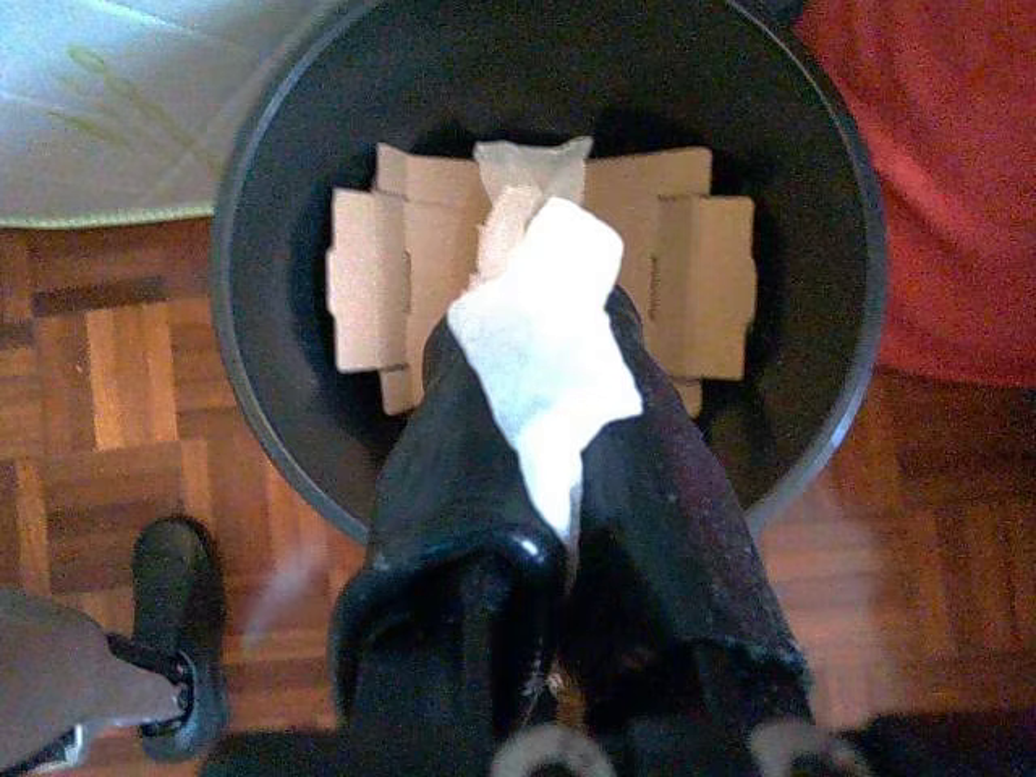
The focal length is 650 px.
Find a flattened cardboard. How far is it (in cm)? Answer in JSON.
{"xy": [703, 267], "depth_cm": 35.0}
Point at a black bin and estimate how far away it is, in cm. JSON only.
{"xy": [261, 421], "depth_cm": 27.8}
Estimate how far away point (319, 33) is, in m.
0.27
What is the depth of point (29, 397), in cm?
58.1
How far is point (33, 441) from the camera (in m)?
0.58
